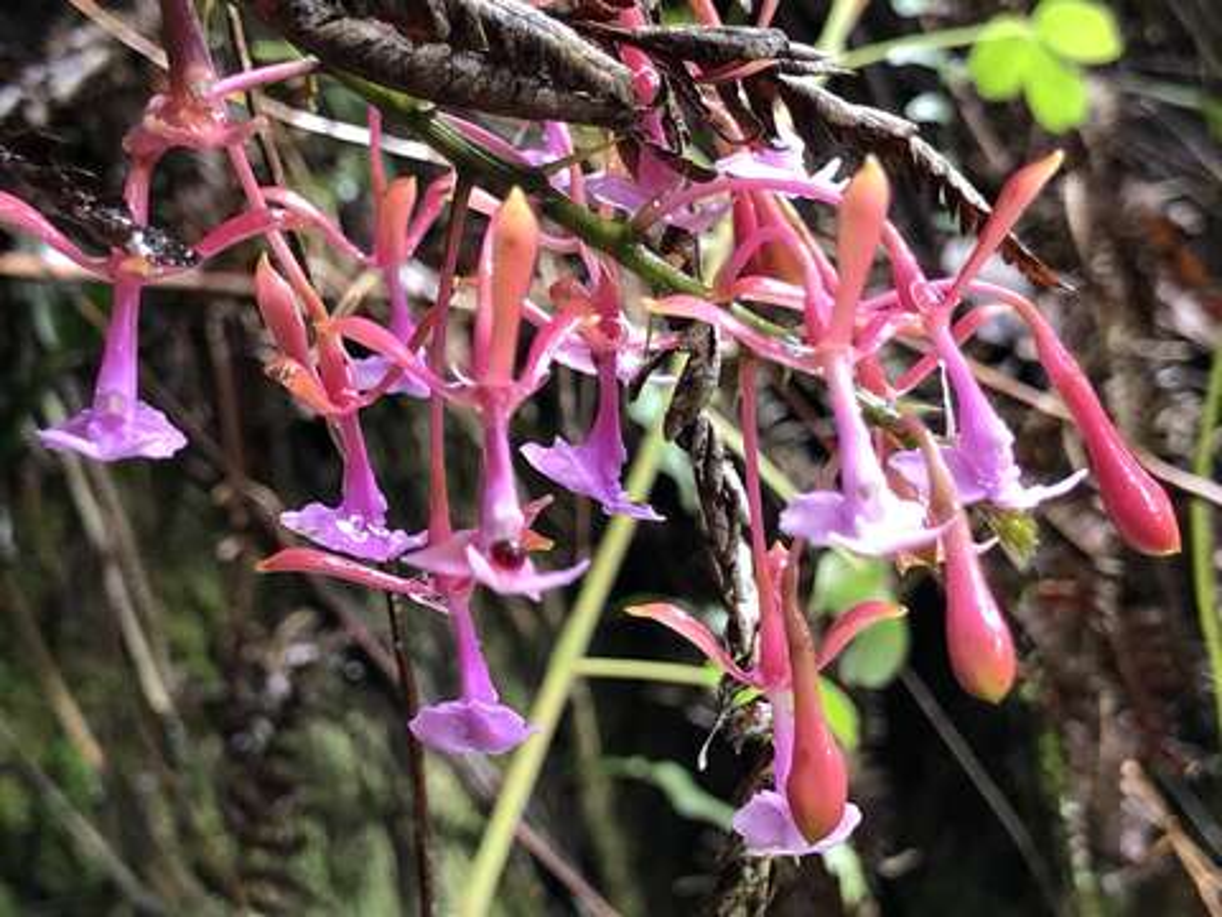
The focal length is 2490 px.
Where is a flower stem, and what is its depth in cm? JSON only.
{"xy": [530, 184], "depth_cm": 17.2}
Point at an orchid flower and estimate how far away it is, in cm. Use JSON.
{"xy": [859, 459], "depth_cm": 16.1}
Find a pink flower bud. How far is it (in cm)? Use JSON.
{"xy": [810, 739], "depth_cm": 16.4}
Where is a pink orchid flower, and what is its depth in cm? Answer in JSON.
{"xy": [495, 413], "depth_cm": 16.6}
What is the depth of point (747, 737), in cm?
19.5
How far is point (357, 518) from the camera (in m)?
0.184
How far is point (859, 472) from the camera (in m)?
0.160
